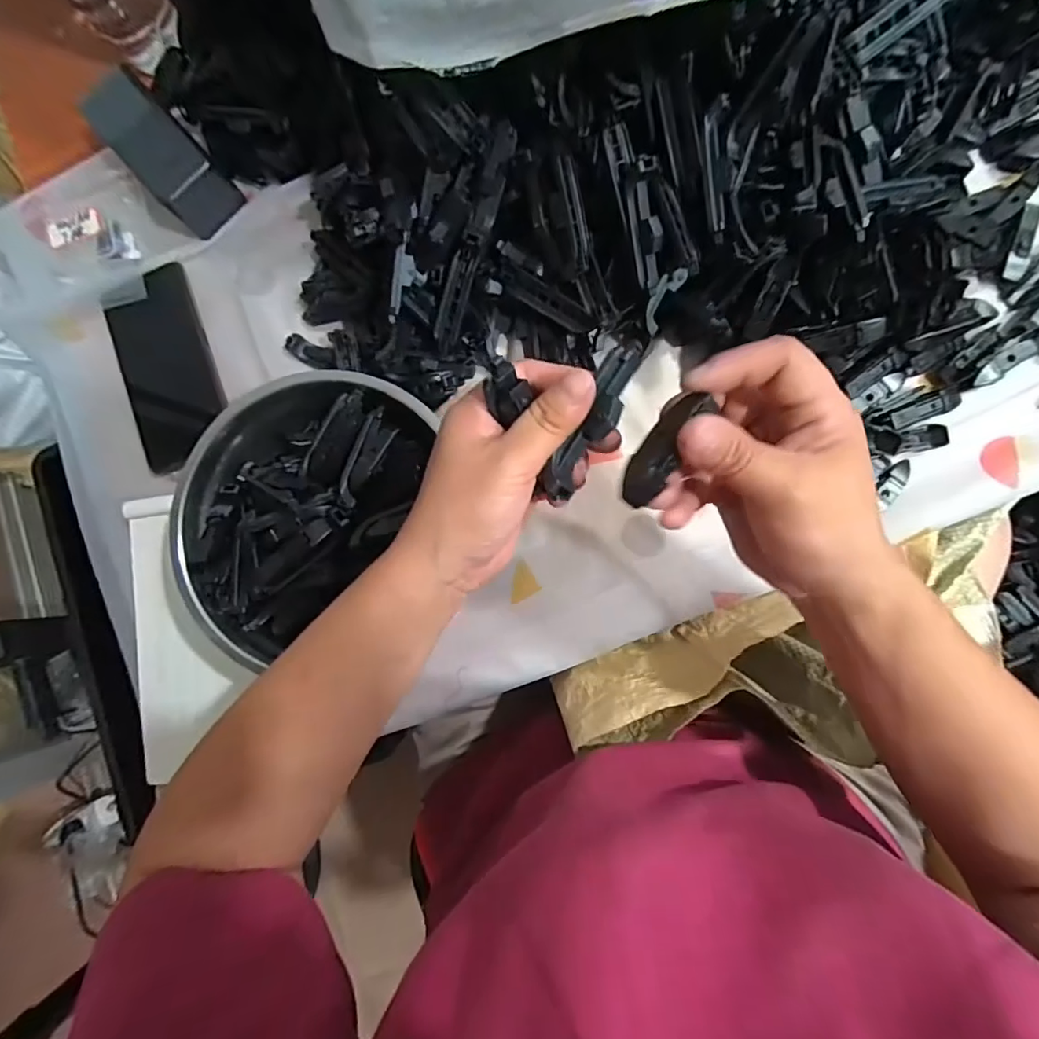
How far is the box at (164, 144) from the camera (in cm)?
41.9
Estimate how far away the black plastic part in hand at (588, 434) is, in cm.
23.1
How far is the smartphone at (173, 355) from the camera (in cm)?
43.2
